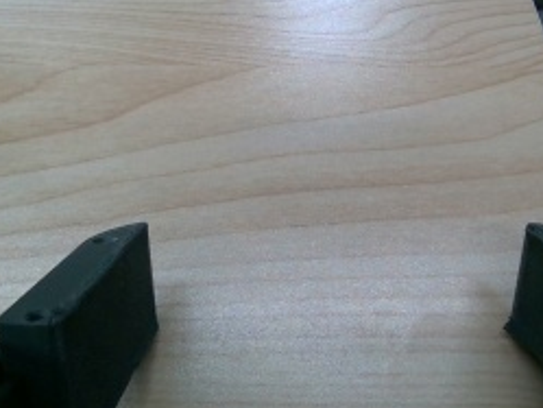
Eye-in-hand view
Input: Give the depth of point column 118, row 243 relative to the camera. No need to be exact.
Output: approx. 8 centimeters
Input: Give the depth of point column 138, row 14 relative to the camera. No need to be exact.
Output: approx. 16 centimeters
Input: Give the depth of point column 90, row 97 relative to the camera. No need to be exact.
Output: approx. 14 centimeters
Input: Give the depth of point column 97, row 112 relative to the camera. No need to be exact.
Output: approx. 14 centimeters
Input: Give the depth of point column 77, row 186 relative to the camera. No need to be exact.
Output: approx. 12 centimeters
